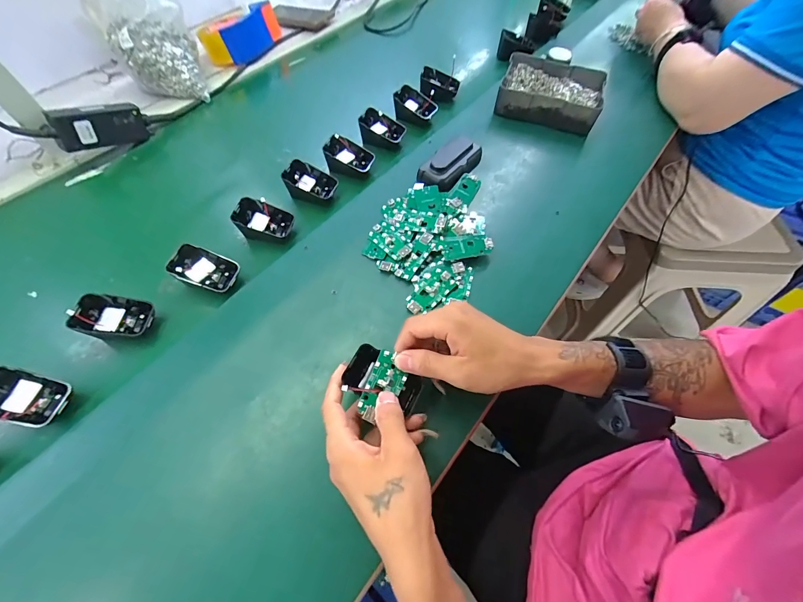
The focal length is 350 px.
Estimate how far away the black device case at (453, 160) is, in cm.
50.1
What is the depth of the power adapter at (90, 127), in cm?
52.8
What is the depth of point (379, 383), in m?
0.302
